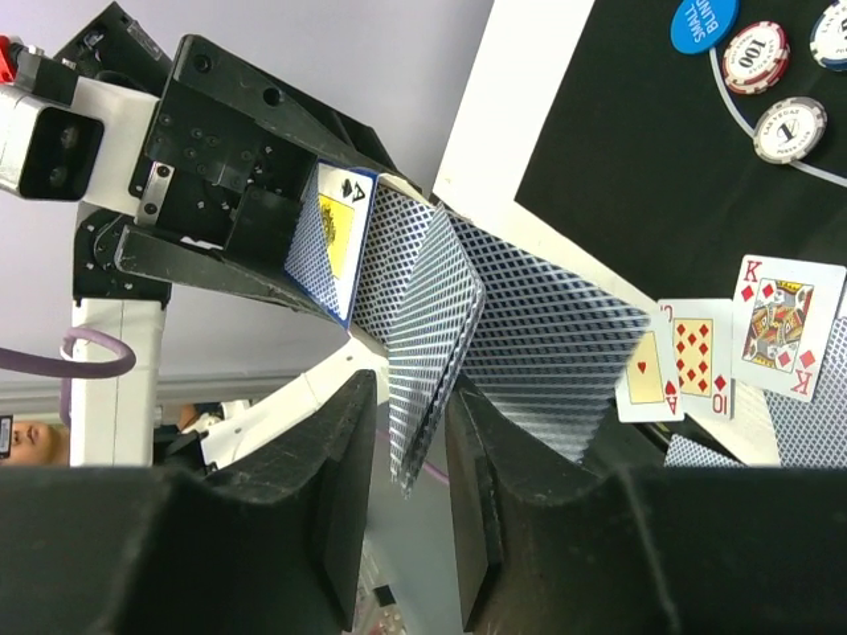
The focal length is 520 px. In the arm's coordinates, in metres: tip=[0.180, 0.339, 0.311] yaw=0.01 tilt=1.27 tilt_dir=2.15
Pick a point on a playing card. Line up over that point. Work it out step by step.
Playing card: pixel (786, 300)
Spot straight below the gripper: (414, 381)
Offset right in the picture ≈ -0.038 m (as if seen from straight overhead; perspective puts the point's pixel right of the landing spot)
Offset up in the picture ≈ 0.041 m
Picture right, in the arm's axes = (cos(yaw), sin(yaw)) = (cos(0.01), sin(0.01)) = (1.000, 0.010)
Picture up, in the arm's axes = (-sin(yaw), cos(yaw)) = (-0.010, 1.000)
Move = offset right × picture right + offset up × picture up = -0.038 × (1.000, 0.010) + 0.041 × (-0.010, 1.000) = (-0.038, 0.041) m
New position = tip + move = (0.180, 0.339) + (-0.038, 0.041) = (0.142, 0.380) m
Length of the move = √((-0.038)² + 0.041²) = 0.056 m
Lined up to begin with (within 0.02 m)? 0.056 ≥ 0.02, so no
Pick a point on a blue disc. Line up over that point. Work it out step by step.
Blue disc: pixel (702, 23)
Spot straight below the gripper: (414, 381)
Offset right in the picture ≈ -0.082 m (as if seen from straight overhead; perspective puts the point's pixel right of the landing spot)
Offset up in the picture ≈ 0.256 m
Picture right, in the arm's axes = (cos(yaw), sin(yaw)) = (cos(0.01), sin(0.01)) = (1.000, 0.010)
Picture up, in the arm's axes = (-sin(yaw), cos(yaw)) = (-0.010, 1.000)
Move = offset right × picture right + offset up × picture up = -0.082 × (1.000, 0.010) + 0.256 × (-0.010, 1.000) = (-0.085, 0.255) m
New position = tip + move = (0.180, 0.339) + (-0.085, 0.255) = (0.095, 0.594) m
Length of the move = √((-0.085)² + 0.255²) = 0.269 m
Lined up to begin with (within 0.02 m)? 0.269 ≥ 0.02, so no
